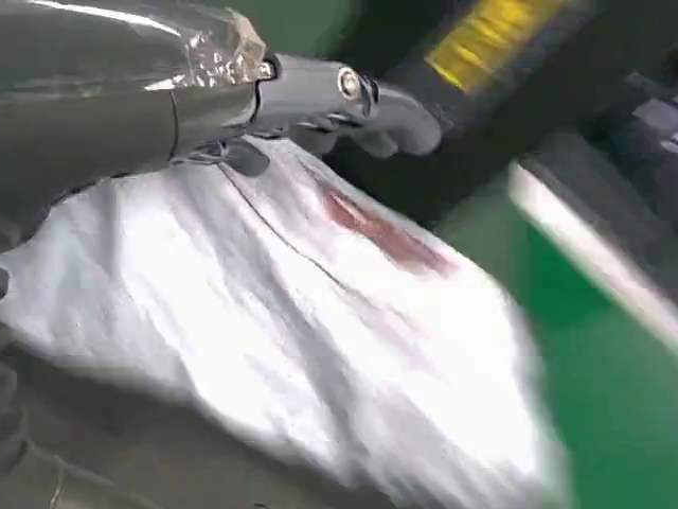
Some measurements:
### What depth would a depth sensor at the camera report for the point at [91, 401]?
Maybe 17.7 cm.

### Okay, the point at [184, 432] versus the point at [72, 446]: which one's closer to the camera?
Should be the point at [72, 446].

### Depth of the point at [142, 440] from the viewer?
Roughly 18.1 cm.

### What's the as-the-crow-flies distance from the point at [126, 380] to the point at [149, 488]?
They're about 4.4 cm apart.

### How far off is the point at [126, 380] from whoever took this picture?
Around 18.9 cm.

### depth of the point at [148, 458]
The point at [148, 458] sits about 17.9 cm away.

